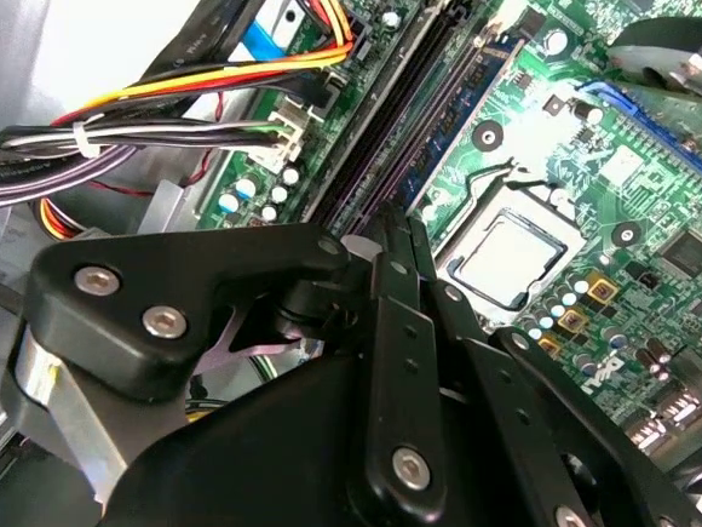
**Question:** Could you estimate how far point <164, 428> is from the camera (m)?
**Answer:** 0.07

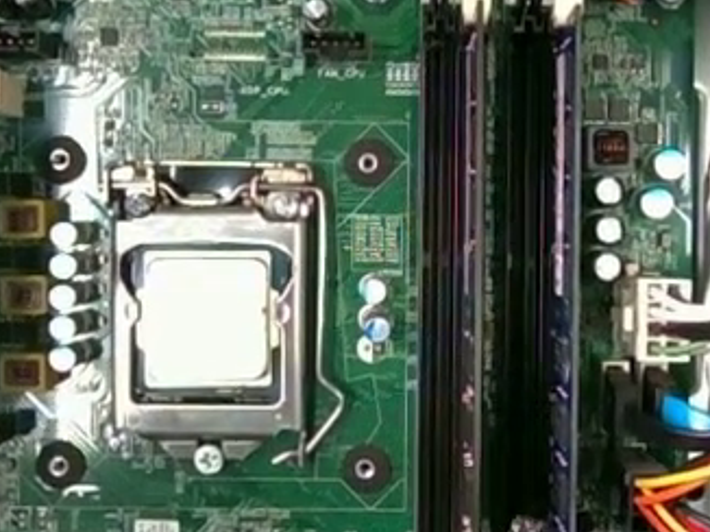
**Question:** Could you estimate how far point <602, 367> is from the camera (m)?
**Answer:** 0.21

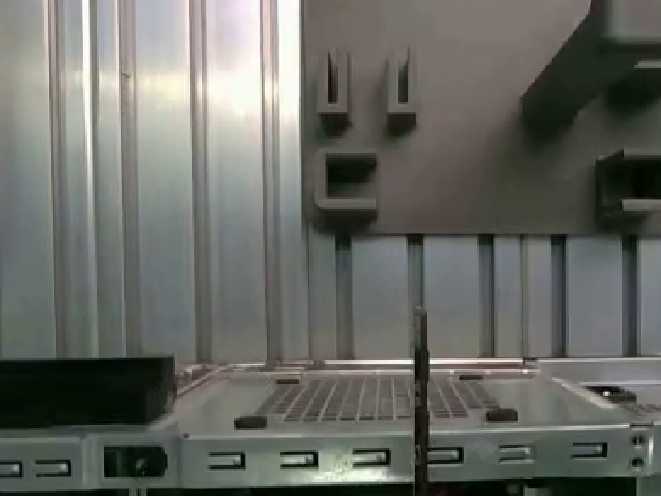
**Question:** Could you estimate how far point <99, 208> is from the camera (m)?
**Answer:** 0.38

